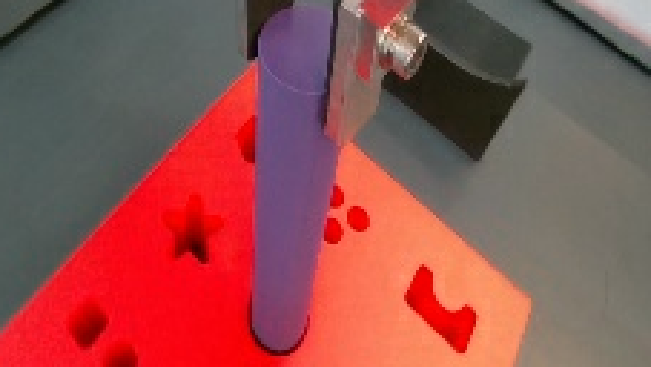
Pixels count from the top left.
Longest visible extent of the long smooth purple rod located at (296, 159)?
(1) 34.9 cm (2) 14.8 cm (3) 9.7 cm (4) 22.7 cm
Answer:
(2) 14.8 cm
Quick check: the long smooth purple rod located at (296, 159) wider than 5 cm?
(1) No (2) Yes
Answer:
(1) No
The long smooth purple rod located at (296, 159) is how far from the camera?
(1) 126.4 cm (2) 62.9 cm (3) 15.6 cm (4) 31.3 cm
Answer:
(3) 15.6 cm
